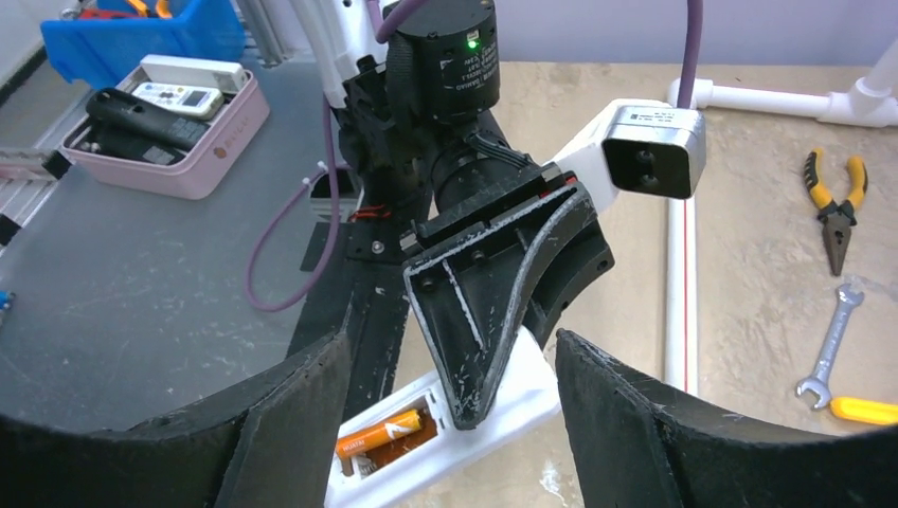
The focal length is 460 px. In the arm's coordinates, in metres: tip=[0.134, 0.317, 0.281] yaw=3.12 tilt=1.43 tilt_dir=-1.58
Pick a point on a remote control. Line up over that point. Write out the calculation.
Remote control: pixel (521, 400)
Spot straight below the gripper: (464, 406)
Gap right in the picture ≈ 0.025 m
Gap up in the picture ≈ 0.003 m
Picture right, in the arm's axes = (cos(yaw), sin(yaw)) = (cos(3.12), sin(3.12)) = (-1.000, 0.022)
Picture up, in the arm's axes = (-sin(yaw), cos(yaw)) = (-0.022, -1.000)
Move = gap right × picture right + gap up × picture up = 0.025 × (-1.000, 0.022) + 0.003 × (-0.022, -1.000) = (-0.025, -0.002) m
New position = tip + move = (0.134, 0.317) + (-0.025, -0.002) = (0.109, 0.315) m
Length of the move = √((-0.025)² + (-0.002)²) = 0.025 m
Lined up to begin with (within 0.02 m)? 0.025 ≥ 0.02, so no
